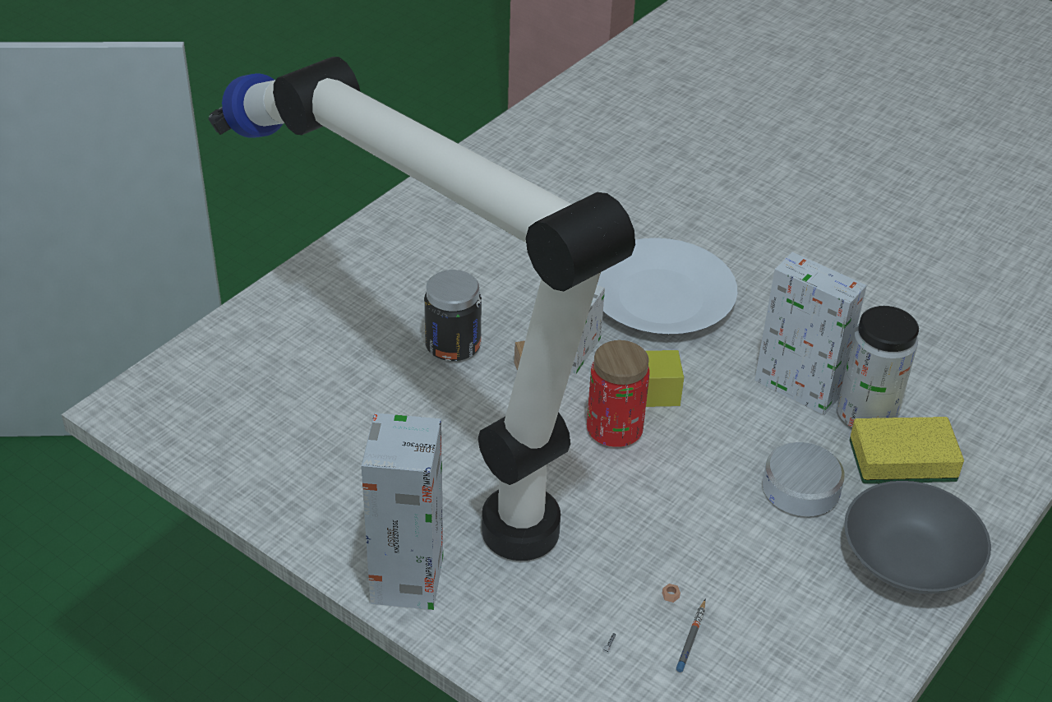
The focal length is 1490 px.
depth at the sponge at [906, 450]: 1.63 m
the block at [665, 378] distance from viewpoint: 1.69 m
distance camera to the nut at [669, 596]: 1.51 m
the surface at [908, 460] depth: 1.62 m
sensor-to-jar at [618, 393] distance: 1.61 m
